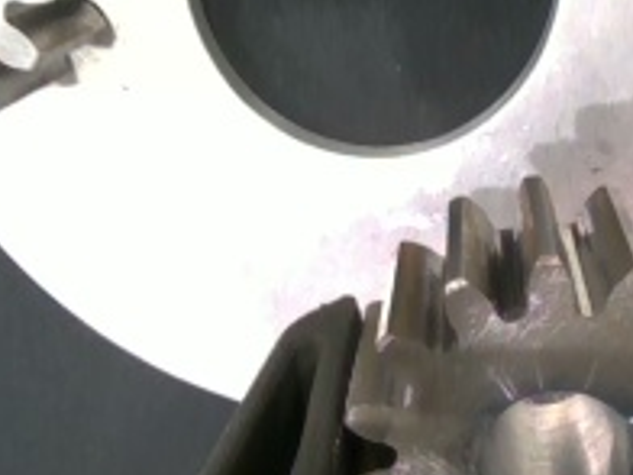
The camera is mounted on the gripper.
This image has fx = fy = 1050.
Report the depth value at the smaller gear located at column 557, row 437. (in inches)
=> approx. 4.0 in
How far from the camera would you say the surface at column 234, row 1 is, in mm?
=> approx. 156 mm
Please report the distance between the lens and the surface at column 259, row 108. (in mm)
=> approx. 158 mm
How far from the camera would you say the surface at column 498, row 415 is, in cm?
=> approx. 10.3 cm
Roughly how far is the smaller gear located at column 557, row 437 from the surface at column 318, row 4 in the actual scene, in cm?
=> approx. 7.8 cm
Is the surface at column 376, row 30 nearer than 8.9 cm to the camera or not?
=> no
